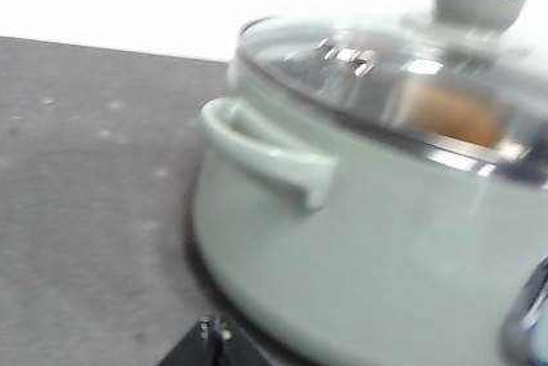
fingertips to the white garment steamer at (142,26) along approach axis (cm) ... Not visible.
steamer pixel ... (376,266)
